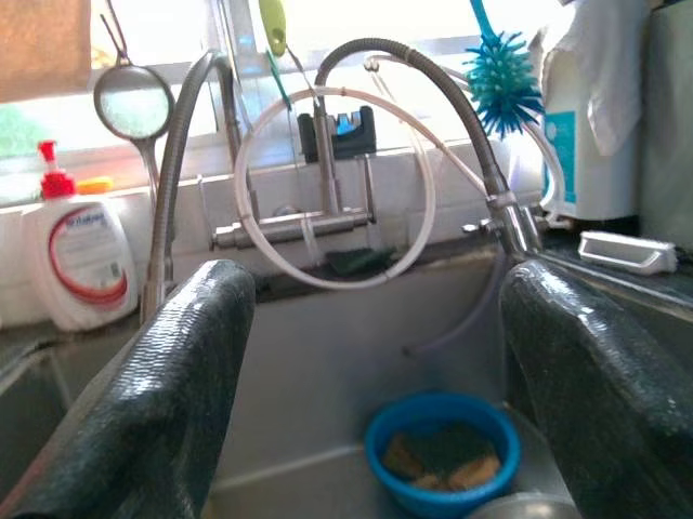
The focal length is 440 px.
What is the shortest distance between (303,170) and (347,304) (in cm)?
16.4

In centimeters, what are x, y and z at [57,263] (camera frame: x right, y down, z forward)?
(-28.0, 0.3, 41.0)

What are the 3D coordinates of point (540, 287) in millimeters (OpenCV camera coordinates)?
(39, 6, 87)

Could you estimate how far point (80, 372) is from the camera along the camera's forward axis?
0.423m

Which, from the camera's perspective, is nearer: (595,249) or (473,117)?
(473,117)

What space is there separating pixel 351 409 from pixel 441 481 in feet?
0.421

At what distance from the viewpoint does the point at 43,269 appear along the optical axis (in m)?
0.408

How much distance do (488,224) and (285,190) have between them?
9.91 inches

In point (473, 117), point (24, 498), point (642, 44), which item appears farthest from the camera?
point (642, 44)

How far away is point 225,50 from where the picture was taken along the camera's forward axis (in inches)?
17.23

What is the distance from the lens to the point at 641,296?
13.40 inches

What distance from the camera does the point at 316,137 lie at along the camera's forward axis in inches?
18.37

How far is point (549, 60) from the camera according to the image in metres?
0.435

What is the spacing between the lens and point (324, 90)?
0.443 metres

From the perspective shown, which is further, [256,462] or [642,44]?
[256,462]

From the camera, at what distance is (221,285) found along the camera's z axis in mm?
87

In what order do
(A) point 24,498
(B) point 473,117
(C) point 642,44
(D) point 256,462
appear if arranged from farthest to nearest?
(D) point 256,462
(C) point 642,44
(B) point 473,117
(A) point 24,498

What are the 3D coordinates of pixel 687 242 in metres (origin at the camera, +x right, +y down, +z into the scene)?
(0.298, -0.015, 0.375)

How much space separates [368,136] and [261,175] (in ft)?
0.443

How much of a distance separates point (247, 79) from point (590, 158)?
359 mm

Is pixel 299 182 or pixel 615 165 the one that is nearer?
pixel 615 165

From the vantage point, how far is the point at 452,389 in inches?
21.29

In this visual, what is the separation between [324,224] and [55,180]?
10.54 inches
